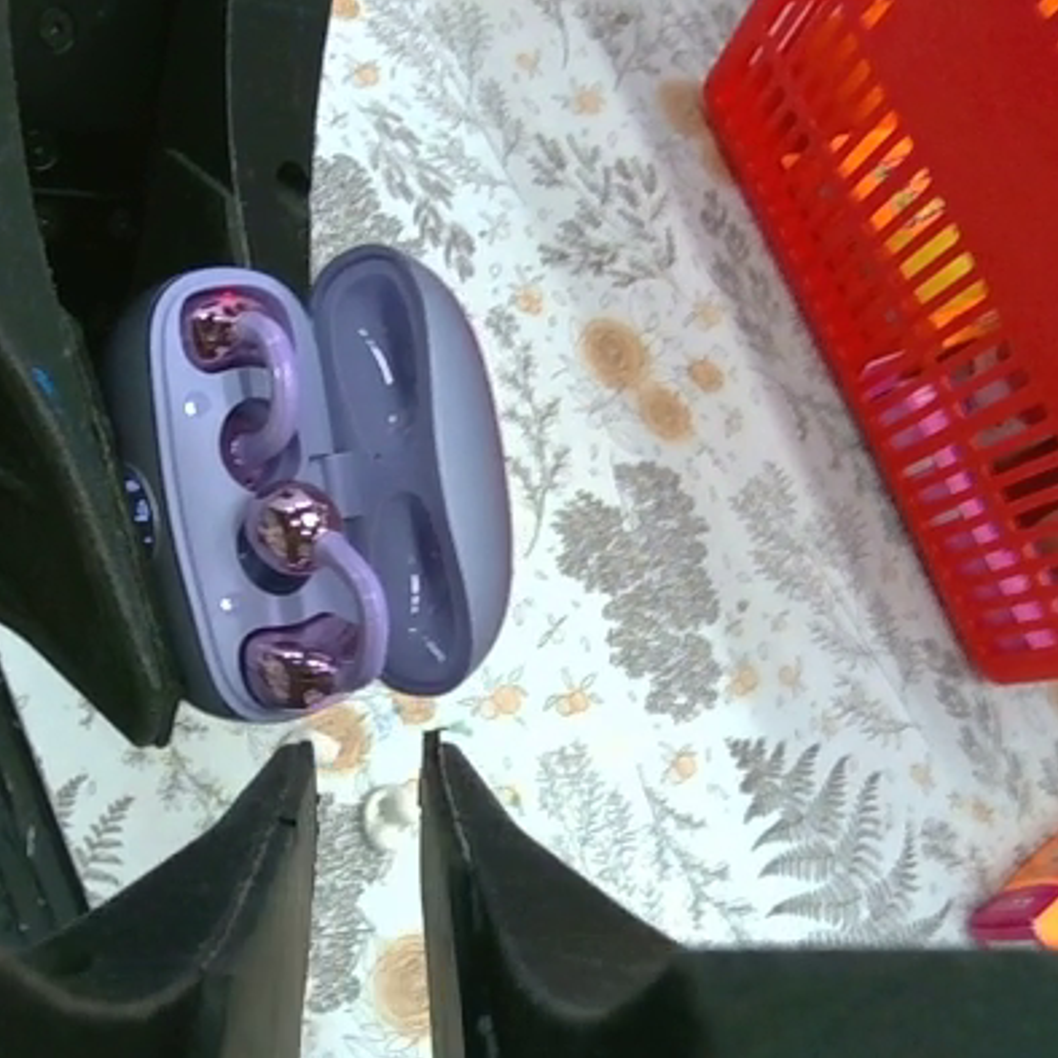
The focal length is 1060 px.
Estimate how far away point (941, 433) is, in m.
0.529
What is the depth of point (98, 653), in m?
0.150
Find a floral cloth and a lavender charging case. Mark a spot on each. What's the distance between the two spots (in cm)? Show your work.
Floral cloth: pixel (726, 710), depth ~ 50.9 cm
Lavender charging case: pixel (396, 441), depth ~ 14.2 cm
Offset across the image ~ 17.8 cm
Depth offset = 50.9 - 14.2 = 36.7 cm
Distance = sqrt(offset across the image**2 + depth offset**2) = sqrt(17.8**2 + 36.7**2) = 40.8 cm
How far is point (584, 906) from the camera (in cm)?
8.9
